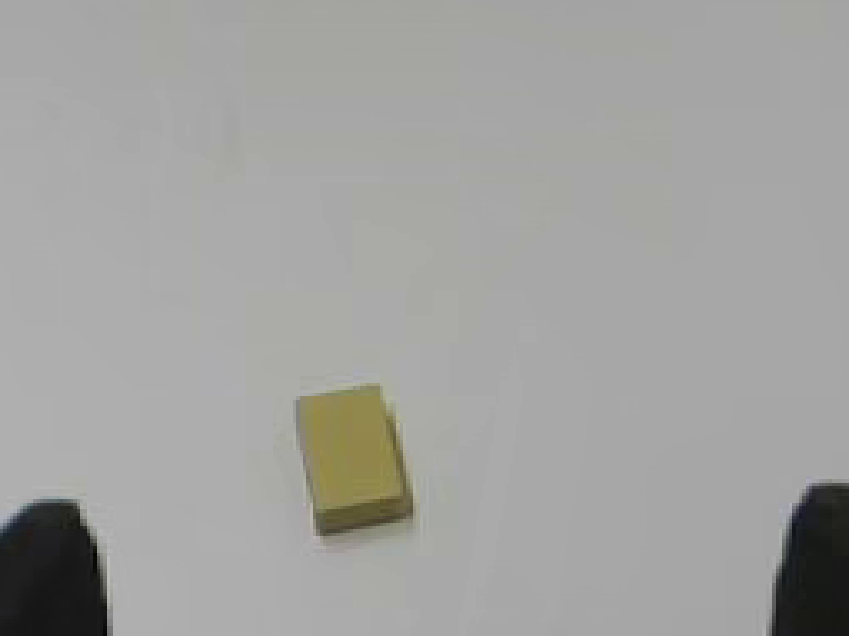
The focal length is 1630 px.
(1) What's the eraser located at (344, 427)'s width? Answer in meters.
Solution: Maybe 0.021 m.
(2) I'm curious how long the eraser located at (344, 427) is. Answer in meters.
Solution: I make the eraser located at (344, 427) about 0.033 m.
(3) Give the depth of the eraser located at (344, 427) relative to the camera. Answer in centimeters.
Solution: 38.1 cm.
